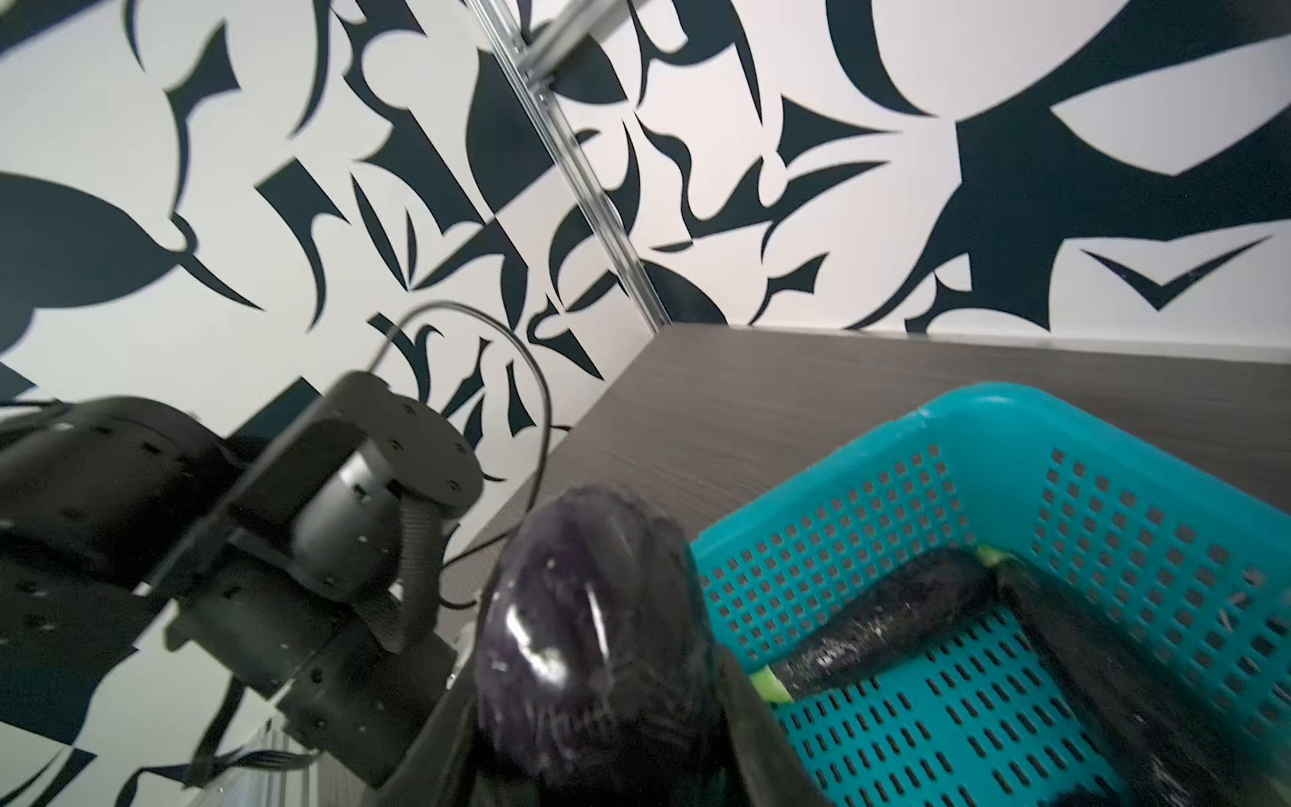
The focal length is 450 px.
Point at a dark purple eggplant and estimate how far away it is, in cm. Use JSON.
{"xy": [594, 651], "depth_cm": 6.3}
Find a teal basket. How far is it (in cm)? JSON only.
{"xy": [1002, 469], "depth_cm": 26.4}
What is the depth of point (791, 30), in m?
0.384
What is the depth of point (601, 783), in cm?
6.2
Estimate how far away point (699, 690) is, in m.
0.068
